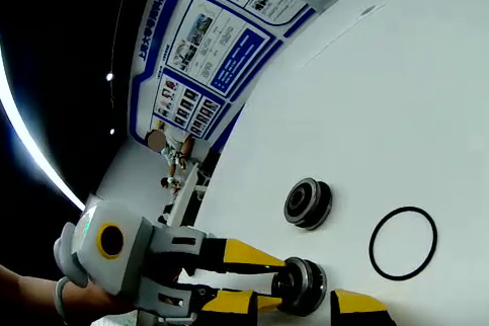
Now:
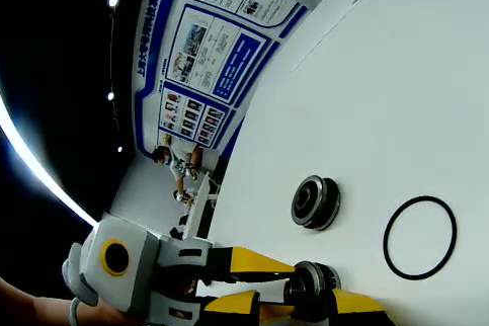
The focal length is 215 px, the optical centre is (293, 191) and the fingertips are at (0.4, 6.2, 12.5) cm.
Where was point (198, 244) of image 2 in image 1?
[192, 233]
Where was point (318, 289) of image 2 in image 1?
[306, 284]
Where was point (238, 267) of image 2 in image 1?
[231, 258]
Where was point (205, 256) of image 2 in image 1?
[198, 245]
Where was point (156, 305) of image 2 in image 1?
[146, 290]
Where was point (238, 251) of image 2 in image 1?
[232, 243]
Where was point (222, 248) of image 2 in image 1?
[216, 239]
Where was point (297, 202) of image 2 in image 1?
[290, 202]
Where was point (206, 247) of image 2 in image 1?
[199, 236]
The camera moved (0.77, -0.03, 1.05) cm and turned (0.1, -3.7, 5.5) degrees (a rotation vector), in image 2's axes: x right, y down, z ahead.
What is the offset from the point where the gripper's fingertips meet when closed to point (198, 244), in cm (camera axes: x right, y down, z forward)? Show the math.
Same point in image 1: (192, 233)
Lens distortion: large, but it mostly cancels out here
With the camera's turn undone = (192, 233) rotated by (-0.1, 3.7, -5.5) degrees = (213, 241)
Parallax in x = 213 − 198 = 15 px
Pixels from centre = 213 − 293 = -80 px
Depth = (focal length × move right − pixels from centre × move ahead) ÷ parallax = (215 × 0.77 − (-80) × 1.05) ÷ 15 = (165.55 − (-84)) ÷ 15 = 249.55 ÷ 15 = 16.6 cm
Right of the camera ≈ -8.1 cm
Down from the camera ≈ 4.5 cm
Offset = (right, down, depth) − fingertips = (-8.1, 4.5, 16.6) − (0.4, 6.2, 12.5) = (-8.5, -1.7, 4.1) cm
Between the fingers? no
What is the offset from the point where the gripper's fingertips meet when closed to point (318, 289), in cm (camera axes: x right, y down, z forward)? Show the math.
Same point in image 1: (306, 284)
Lens distortion: small
With the camera's turn undone = (306, 284) rotated by (-0.1, 3.7, -5.5) degrees = (329, 283)
Parallax in x = 329 − 318 = 11 px
Pixels from centre = 329 − 293 = 36 px
Depth = (focal length × move right − pixels from centre × move ahead) ÷ parallax = (215 × 0.77 − 36 × 1.05) ÷ 11 = (165.55 − 37.8) ÷ 11 = 127.75 ÷ 11 = 11.6 cm
Right of the camera ≈ 1.4 cm
Down from the camera ≈ 5.7 cm
Offset = (right, down, depth) − fingertips = (1.4, 5.7, 11.6) − (0.4, 6.2, 12.5) = (1.0, -0.5, -0.9) cm
Between the fingers? yes
